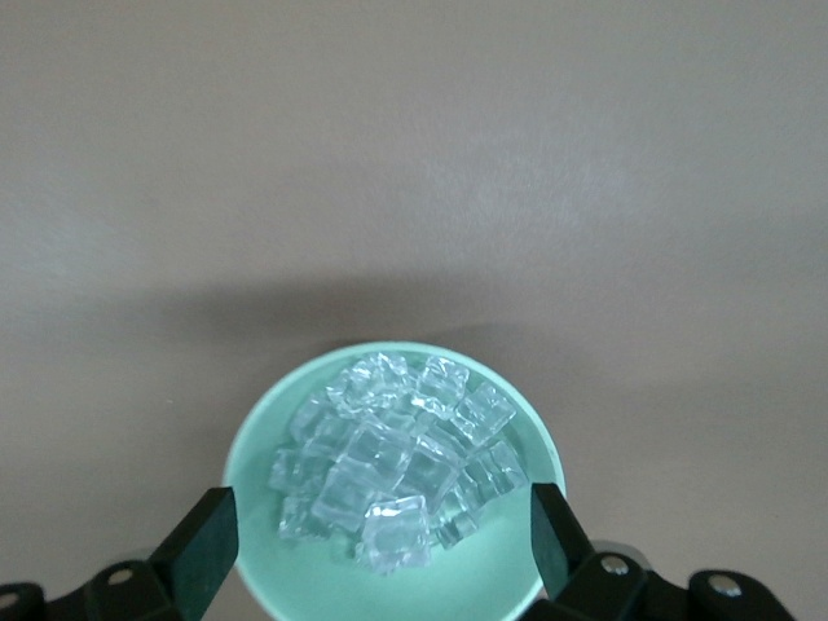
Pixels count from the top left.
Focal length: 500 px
Tell me the horizontal and vertical moves to align the end effector with the ice located at column 395, row 533. (Unit: cm) Answer in JSON. Use signs: + is right and down. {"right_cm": 0.1, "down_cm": 4.8}
In this image, how far are the gripper's fingertips from the green bowl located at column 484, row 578? (Unit: cm) Answer in JSON. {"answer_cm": 8.6}
How far in the gripper's pointing direction does the ice located at column 395, row 533 lie beyond the fingertips? (Unit: cm) Answer in JSON. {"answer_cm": 5.8}
